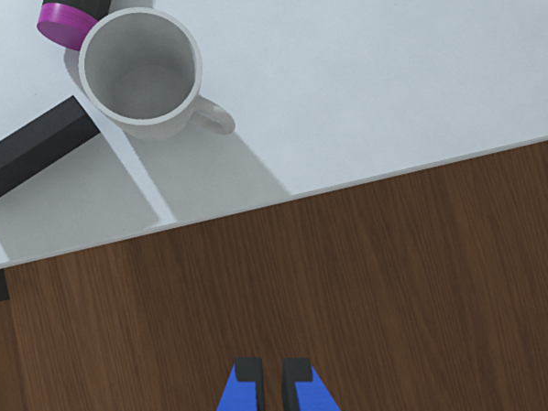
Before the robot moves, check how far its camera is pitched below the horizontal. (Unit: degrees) Around 79 deg.
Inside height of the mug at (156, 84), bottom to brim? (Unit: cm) Around 7.4 cm.
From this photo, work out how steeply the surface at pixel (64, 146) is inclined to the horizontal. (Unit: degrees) Around 90 deg.
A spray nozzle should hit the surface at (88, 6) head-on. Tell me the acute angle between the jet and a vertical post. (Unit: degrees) Around 40 deg.
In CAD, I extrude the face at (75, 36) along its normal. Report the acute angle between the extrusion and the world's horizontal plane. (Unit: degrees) Around 0 deg.
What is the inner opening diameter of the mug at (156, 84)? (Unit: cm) Around 7.8 cm.
